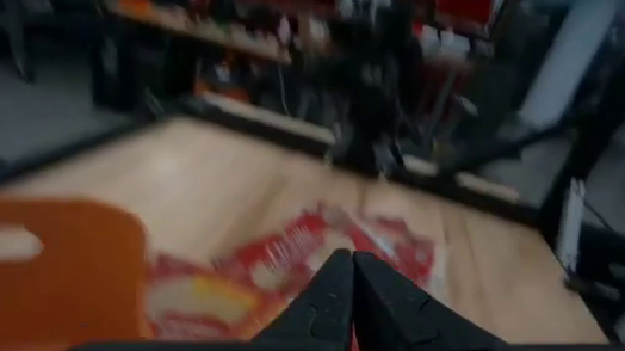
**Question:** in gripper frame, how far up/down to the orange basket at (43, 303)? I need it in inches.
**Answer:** down by 4.0

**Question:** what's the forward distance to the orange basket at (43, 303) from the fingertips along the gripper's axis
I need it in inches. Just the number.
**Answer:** 5.0

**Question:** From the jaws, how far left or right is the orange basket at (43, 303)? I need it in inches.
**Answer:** left by 7.9

